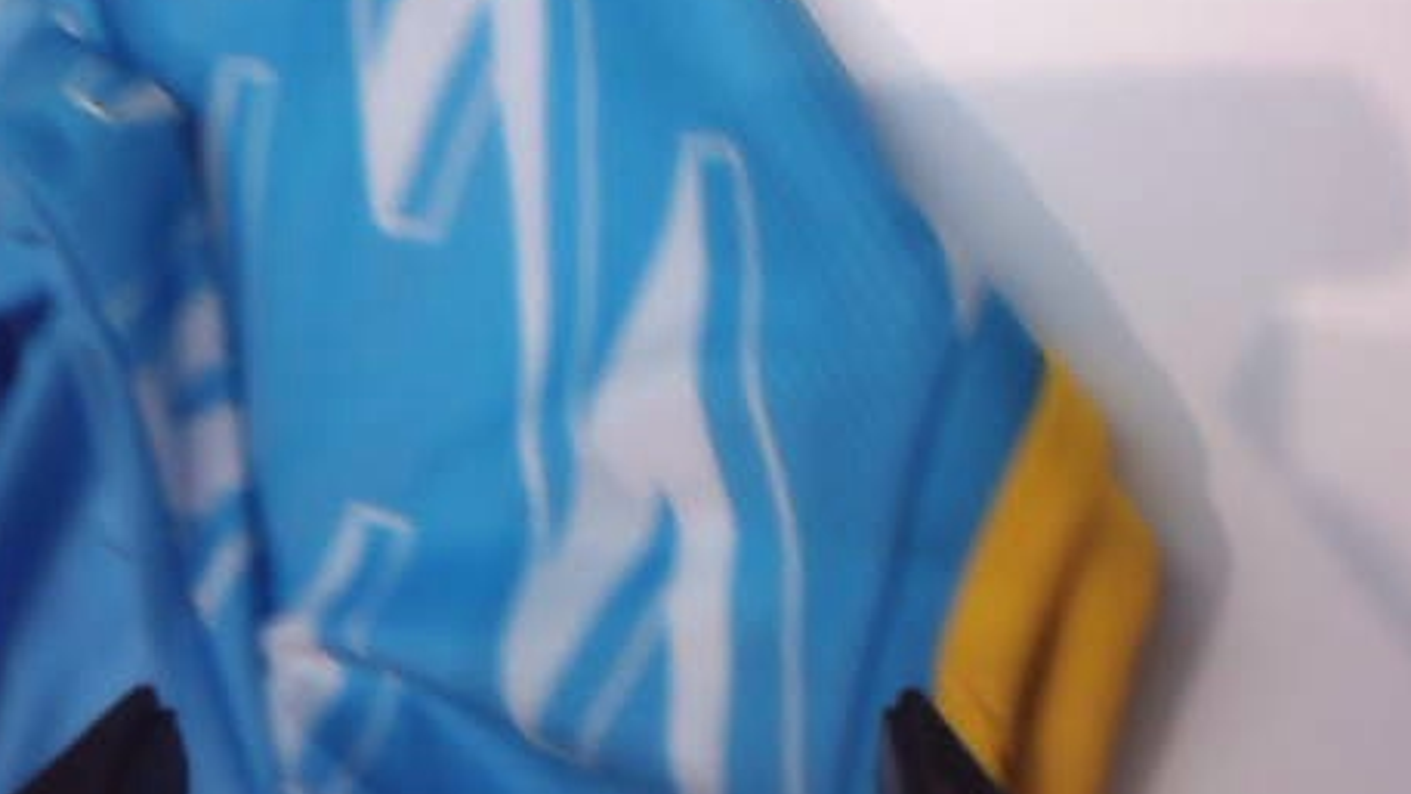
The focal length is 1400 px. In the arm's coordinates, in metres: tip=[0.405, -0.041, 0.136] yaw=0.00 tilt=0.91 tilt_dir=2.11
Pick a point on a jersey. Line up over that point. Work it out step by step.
Jersey: pixel (631, 461)
Going straight down, the gripper lands at: (1009, 636)
Error right in the image ≈ -0.063 m
Error up in the image ≈ 0.020 m
Image right, in the arm's axes = (cos(yaw), sin(yaw)) = (cos(0.00), sin(0.00)) = (1.000, 0.000)
Image up, in the arm's axes = (-sin(yaw), cos(yaw)) = (0.000, 1.000)
Move = error right × image right + error up × image up = -0.063 × (1.000, 0.000) + 0.020 × (0.000, 1.000) = (-0.063, 0.020) m
Goal = tip + move = (0.405, -0.041) + (-0.063, 0.020) = (0.342, -0.021) m
Distance to move = √((-0.063)² + 0.020²) = 0.066 m
Lined up before the move (within 0.02 m)? 0.066 ≥ 0.02, so no
